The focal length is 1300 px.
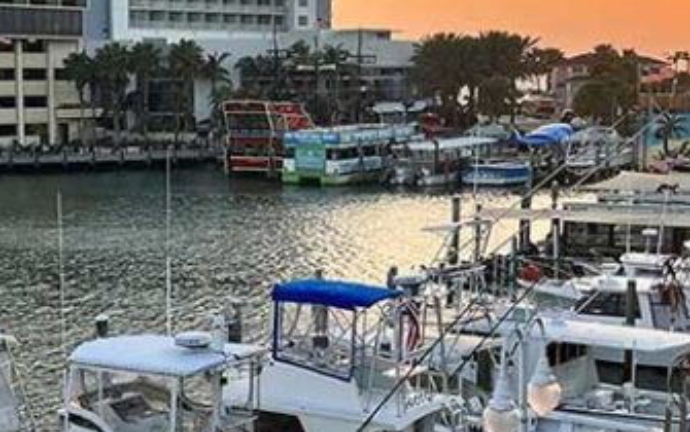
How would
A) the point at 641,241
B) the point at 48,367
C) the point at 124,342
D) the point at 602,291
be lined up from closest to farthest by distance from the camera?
the point at 124,342
the point at 602,291
the point at 48,367
the point at 641,241

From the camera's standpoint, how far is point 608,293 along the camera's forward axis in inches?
1057

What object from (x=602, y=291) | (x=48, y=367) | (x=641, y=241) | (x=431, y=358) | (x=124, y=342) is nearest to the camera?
(x=124, y=342)

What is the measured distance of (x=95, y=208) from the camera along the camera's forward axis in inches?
2787

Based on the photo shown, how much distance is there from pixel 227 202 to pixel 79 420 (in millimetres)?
59901

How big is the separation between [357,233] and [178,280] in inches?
658

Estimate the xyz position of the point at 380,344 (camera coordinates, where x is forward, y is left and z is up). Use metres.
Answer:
(18.17, -0.50, -1.80)

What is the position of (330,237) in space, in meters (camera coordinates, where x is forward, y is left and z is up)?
(60.77, 0.64, -1.01)

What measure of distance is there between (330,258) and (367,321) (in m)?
36.7

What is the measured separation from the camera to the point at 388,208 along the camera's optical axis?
7418 centimetres

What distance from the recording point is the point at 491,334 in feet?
60.1

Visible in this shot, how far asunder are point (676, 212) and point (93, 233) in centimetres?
3204

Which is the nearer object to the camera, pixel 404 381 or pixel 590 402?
pixel 404 381

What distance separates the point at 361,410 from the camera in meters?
16.6

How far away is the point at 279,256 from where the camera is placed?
178 ft

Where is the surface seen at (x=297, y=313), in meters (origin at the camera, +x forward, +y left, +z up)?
(18.08, 0.64, -1.35)

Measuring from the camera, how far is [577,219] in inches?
1514

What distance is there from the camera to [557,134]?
62.0 meters

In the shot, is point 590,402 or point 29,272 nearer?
point 590,402

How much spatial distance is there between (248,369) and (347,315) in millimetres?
2109

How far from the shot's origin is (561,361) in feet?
75.0

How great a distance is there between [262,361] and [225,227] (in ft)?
158

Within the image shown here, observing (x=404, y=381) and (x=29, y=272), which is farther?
(x=29, y=272)
